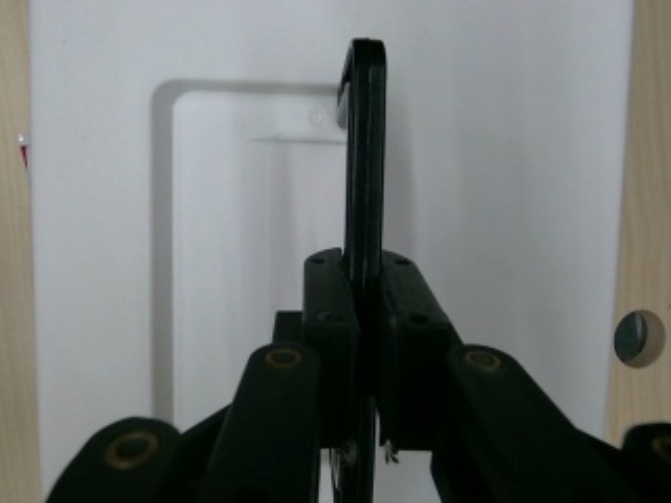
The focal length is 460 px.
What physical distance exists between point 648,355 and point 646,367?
0.011 metres

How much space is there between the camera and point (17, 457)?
0.301m

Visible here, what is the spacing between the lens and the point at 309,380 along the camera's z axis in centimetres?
6.7

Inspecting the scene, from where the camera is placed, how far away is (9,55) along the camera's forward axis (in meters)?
0.286

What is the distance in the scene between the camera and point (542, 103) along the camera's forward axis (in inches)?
6.22

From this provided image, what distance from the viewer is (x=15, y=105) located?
28.8 cm

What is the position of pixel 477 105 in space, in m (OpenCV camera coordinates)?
(0.047, -0.049, 0.155)

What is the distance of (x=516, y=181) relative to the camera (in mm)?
161

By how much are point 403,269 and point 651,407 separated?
42.2cm

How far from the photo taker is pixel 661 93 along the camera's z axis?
1.276ft

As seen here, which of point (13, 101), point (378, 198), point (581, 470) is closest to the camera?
point (581, 470)

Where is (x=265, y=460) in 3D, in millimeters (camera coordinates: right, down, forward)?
(-8, 24, 52)

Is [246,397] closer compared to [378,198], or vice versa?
[246,397]

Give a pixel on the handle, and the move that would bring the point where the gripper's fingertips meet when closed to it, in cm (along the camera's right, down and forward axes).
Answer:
(363, 158), offset (0.3, -2.7, -2.3)

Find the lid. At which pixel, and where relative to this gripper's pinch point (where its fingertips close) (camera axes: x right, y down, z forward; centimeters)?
(493, 158), offset (5.1, -4.0, 4.6)

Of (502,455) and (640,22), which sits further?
(640,22)

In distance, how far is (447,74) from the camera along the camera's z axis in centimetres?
15.2

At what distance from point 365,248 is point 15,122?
30.7cm
